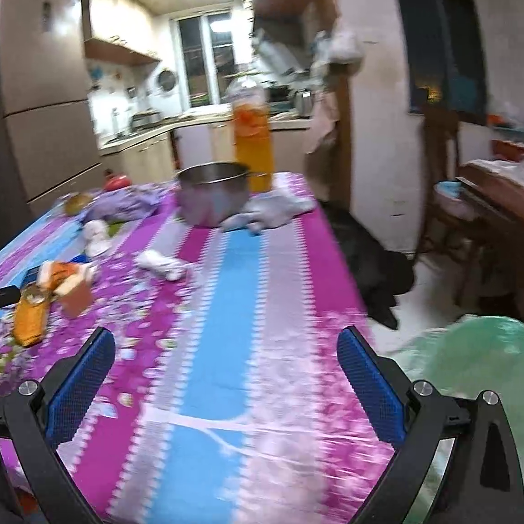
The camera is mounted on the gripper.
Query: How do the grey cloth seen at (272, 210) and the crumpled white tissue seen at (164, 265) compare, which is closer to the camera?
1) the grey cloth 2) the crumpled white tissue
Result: 2) the crumpled white tissue
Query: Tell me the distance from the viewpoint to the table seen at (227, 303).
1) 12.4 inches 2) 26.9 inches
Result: 1) 12.4 inches
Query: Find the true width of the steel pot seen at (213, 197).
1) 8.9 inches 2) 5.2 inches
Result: 2) 5.2 inches
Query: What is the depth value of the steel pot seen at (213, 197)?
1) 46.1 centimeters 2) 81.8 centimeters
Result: 1) 46.1 centimeters
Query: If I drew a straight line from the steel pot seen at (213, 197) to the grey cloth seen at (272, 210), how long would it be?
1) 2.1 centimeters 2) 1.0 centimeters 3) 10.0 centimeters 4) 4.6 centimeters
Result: 3) 10.0 centimeters
